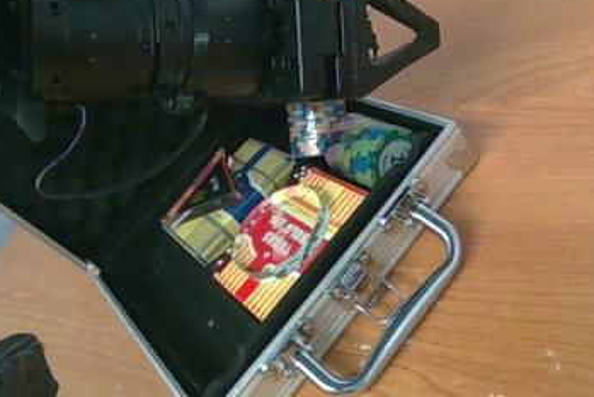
[request] Say how far the tool tip is from the case near x=232, y=368.
[reply] 25.0cm
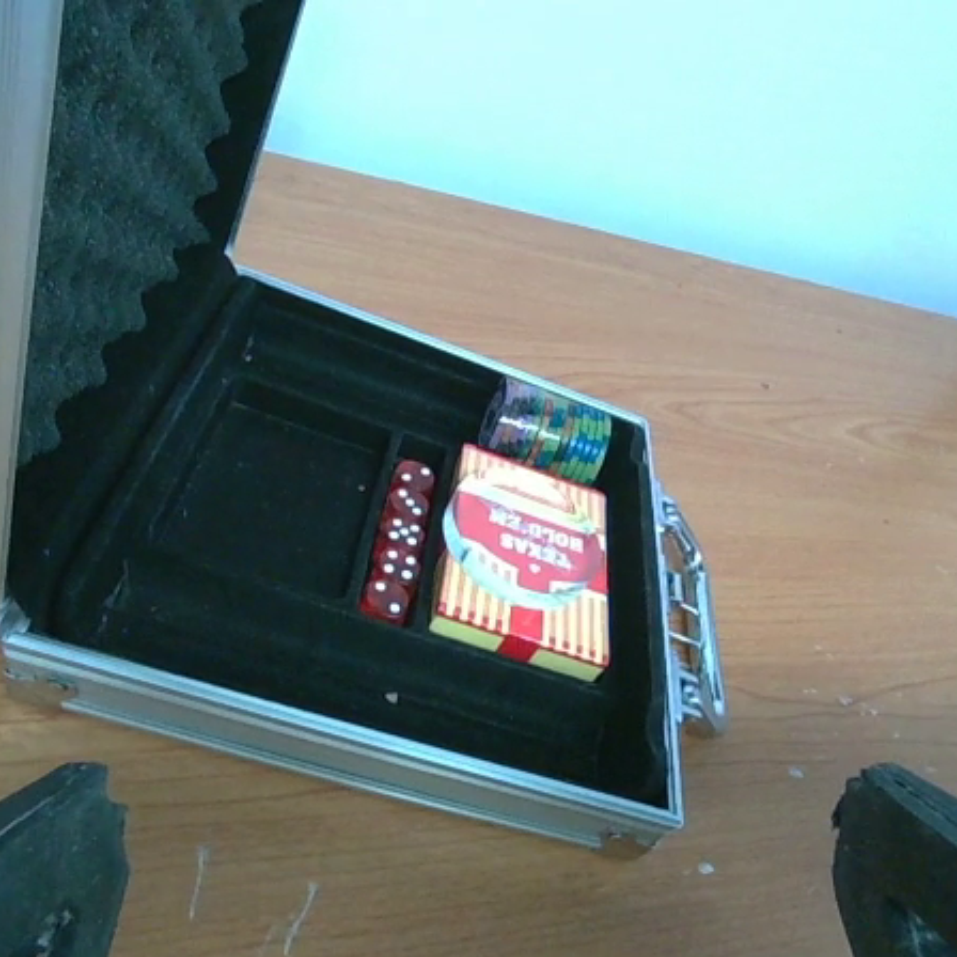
[request] Say how far the tool tip is from the red-and-yellow card box near x=522, y=592.
[reply] 20.6cm
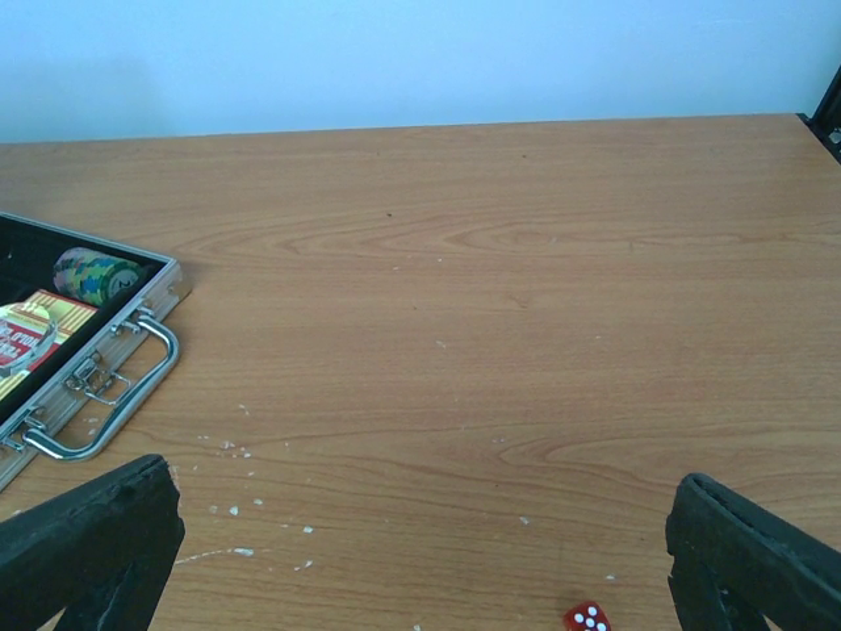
[request] Say how far the tool tip is from the metal handle near x=133, y=400.
[reply] 30.5cm
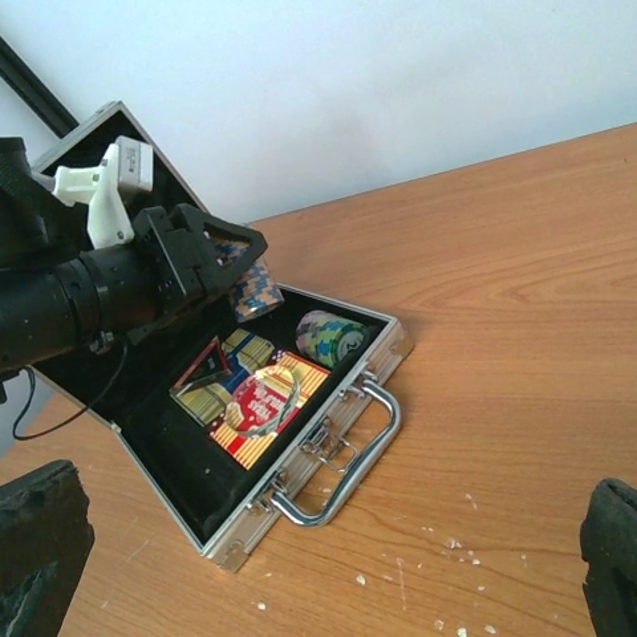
[request] Say how far the tool tip is from the case near x=224, y=504.
[reply] 26.6cm
